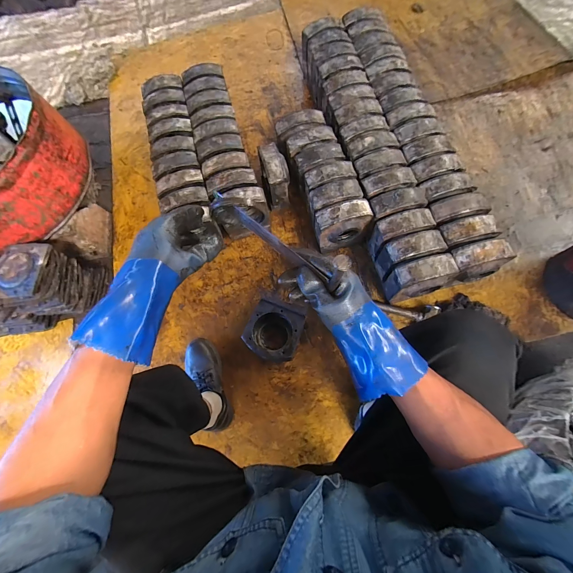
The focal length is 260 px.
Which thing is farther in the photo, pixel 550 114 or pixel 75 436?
pixel 550 114

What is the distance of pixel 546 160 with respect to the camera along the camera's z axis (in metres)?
1.084

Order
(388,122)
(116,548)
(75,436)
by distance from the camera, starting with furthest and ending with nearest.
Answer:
(388,122), (116,548), (75,436)

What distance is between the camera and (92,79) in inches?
48.84

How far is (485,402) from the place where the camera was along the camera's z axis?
0.348 metres

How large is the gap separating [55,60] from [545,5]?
103.61 inches

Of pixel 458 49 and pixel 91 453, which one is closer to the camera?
pixel 91 453

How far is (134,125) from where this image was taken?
46.67 inches

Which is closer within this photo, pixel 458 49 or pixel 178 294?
pixel 178 294

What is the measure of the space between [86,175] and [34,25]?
1537 millimetres

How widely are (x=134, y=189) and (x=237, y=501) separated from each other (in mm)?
1148

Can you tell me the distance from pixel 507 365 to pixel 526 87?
60.04 inches

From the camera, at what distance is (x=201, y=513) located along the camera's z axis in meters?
0.361

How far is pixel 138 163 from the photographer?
1.127 m

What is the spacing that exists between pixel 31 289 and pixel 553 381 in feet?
4.534

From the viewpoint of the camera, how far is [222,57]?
128.5cm

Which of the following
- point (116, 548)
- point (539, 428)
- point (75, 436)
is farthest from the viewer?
point (539, 428)

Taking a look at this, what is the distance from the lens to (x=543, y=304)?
0.874 meters

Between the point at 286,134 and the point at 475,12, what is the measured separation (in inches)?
51.42

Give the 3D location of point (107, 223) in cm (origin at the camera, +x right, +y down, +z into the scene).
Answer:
(-69.5, -24.2, 100.5)

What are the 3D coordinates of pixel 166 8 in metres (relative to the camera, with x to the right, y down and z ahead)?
(-0.681, -1.580, 1.472)

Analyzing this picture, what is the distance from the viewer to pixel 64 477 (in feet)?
0.834

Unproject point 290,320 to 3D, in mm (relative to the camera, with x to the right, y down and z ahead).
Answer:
(12, 105, 815)
